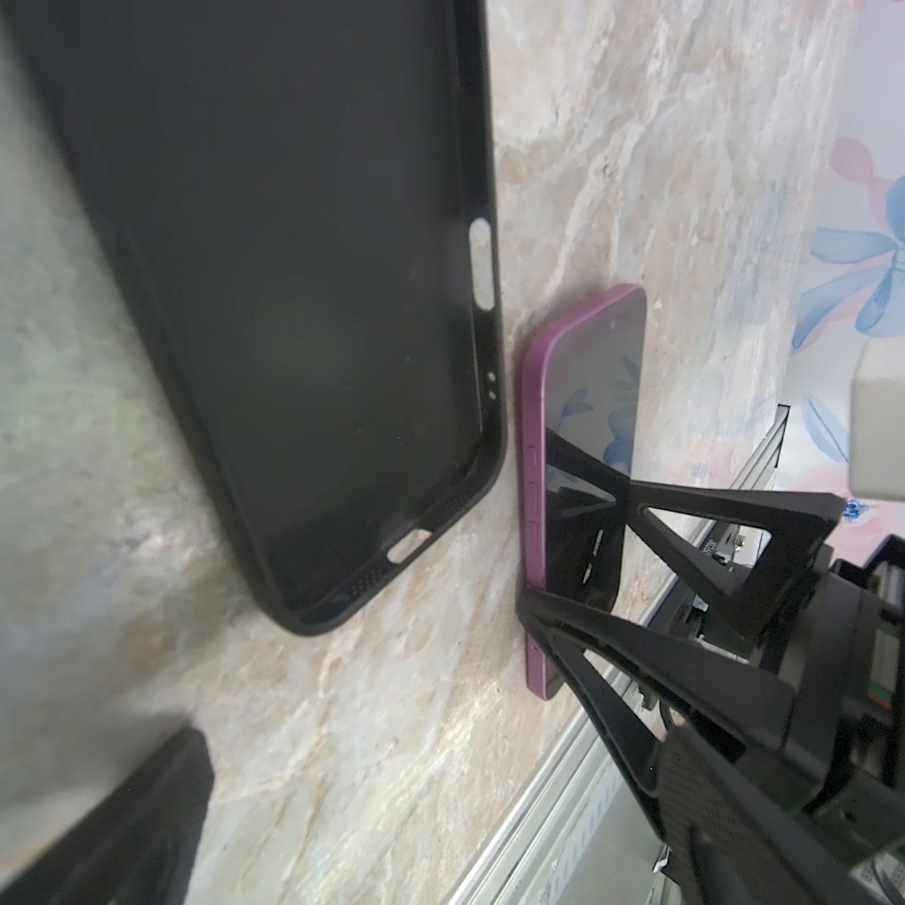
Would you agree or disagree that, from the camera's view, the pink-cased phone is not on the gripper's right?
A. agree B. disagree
B.
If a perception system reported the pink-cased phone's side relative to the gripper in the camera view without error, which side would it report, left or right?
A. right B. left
A.
